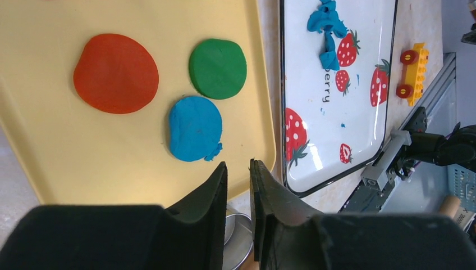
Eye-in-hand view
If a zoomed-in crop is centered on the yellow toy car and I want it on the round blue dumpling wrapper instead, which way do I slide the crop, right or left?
left

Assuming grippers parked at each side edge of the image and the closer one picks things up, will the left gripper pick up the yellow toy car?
no

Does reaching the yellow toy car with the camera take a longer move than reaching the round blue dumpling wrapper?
yes

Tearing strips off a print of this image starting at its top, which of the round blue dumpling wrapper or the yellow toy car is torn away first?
the yellow toy car

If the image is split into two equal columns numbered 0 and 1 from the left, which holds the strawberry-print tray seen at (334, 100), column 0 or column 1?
column 1

